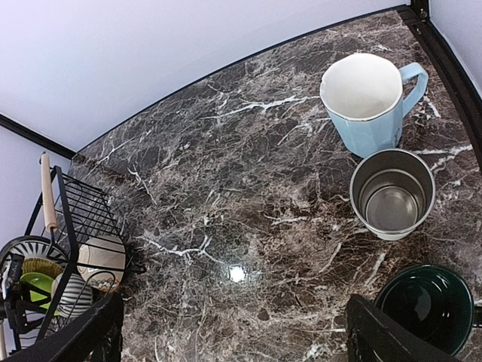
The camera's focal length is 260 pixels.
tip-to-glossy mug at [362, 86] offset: Right 129 mm, up 76 mm, forward 185 mm
